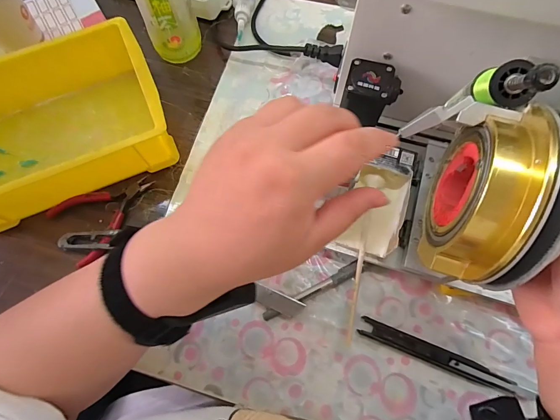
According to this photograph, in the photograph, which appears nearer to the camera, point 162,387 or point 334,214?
point 334,214

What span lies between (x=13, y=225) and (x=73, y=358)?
23.8 centimetres

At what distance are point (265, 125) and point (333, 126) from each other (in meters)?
0.04

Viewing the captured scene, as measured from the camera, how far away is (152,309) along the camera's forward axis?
19.3cm

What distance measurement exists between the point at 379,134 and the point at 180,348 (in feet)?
0.92

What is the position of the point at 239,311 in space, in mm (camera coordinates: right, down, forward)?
(-42, 104, 344)

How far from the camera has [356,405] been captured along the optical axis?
0.32 metres

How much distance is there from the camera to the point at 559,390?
0.21 m

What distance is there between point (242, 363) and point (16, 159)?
1.210 feet

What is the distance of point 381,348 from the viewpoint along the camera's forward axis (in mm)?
336

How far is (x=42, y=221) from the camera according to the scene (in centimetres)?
36.8

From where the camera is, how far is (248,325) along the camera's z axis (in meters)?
0.34

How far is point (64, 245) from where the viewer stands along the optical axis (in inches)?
13.98

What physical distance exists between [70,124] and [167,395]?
1.153ft

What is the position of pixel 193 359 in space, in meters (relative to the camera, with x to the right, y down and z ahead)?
(-0.086, 0.147, 0.331)

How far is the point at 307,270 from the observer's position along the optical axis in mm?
360

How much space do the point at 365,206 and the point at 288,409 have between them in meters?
0.23

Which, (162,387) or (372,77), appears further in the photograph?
(162,387)

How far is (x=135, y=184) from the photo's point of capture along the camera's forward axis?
0.38 meters

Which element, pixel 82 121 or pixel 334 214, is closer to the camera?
pixel 334 214

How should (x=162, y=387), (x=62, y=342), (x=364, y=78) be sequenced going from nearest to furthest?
(x=62, y=342) < (x=364, y=78) < (x=162, y=387)

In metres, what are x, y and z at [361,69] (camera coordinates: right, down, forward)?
(0.077, -0.133, 0.310)

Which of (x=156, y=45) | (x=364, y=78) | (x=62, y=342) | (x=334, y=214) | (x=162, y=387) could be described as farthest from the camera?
(x=156, y=45)
